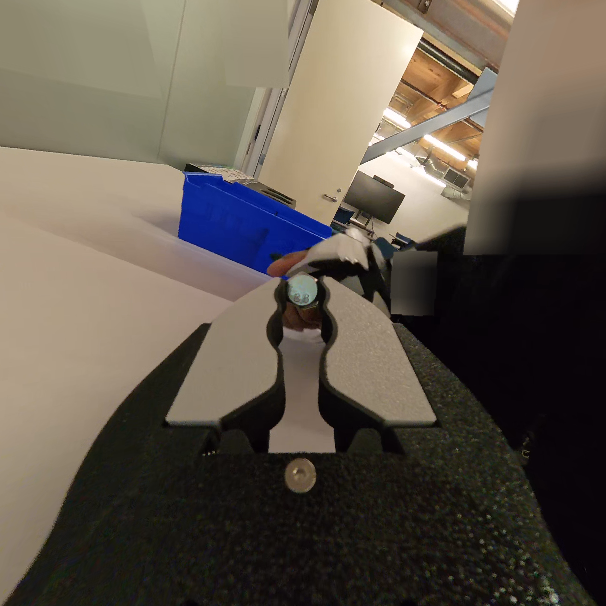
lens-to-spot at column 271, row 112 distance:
255 cm
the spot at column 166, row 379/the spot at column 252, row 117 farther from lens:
the spot at column 252, row 117
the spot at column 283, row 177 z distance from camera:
271 cm
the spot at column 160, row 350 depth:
21 cm
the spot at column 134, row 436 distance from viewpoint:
6 cm
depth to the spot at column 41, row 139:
49 cm
